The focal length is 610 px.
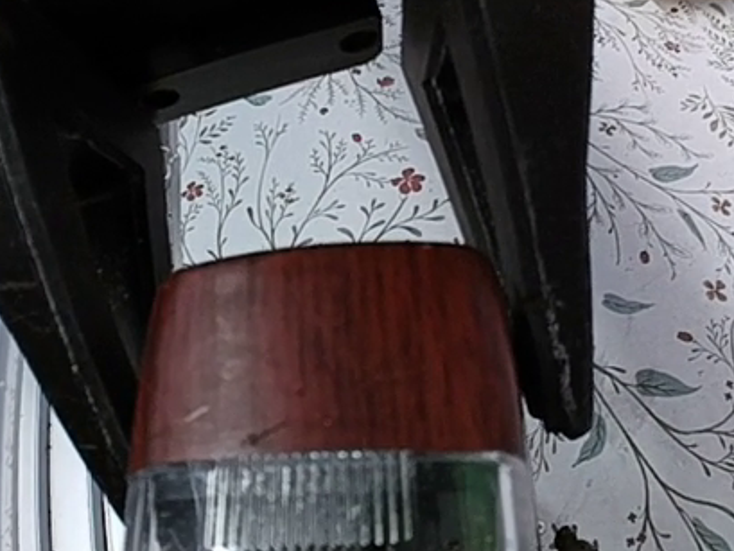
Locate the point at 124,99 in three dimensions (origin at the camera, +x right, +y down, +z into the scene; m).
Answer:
(-0.043, -0.031, 0.101)

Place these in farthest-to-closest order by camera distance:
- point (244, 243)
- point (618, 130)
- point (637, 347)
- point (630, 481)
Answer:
1. point (618, 130)
2. point (244, 243)
3. point (637, 347)
4. point (630, 481)

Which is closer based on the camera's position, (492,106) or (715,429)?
(492,106)

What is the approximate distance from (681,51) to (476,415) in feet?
1.50

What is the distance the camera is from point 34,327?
6.4cm

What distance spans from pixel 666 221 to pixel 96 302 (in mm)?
313

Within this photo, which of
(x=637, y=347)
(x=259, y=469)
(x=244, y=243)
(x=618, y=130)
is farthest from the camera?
(x=618, y=130)

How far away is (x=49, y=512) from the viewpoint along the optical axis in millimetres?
241

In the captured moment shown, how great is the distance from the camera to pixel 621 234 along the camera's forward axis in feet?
1.01

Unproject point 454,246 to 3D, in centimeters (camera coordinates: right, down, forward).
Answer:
(0.9, -0.3, 6.5)

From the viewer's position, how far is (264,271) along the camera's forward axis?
0.06 m

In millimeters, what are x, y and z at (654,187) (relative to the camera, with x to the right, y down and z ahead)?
(166, -50, 325)

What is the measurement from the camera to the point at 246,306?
6.0 centimetres

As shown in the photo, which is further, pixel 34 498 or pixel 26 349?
pixel 34 498

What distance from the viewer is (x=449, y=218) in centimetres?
32.5

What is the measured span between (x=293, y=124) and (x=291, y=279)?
33.9 centimetres

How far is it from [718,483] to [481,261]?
0.23 m

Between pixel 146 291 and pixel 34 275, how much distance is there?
35 mm

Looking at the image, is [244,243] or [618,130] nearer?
[244,243]

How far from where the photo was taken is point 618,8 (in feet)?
1.46

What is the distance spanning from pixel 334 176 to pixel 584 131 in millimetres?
294

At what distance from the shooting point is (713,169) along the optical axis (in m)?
0.33

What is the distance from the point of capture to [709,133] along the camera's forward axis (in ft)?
1.14
